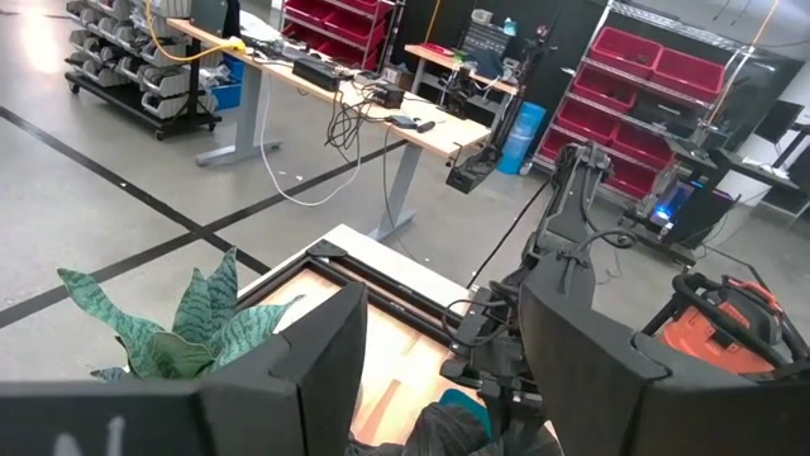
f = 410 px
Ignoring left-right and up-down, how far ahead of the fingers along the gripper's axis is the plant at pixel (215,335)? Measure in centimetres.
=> 23.2 cm
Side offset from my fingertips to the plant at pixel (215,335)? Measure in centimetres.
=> left 19.3 cm
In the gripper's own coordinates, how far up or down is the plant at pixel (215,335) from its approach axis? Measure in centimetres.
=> down 16.8 cm
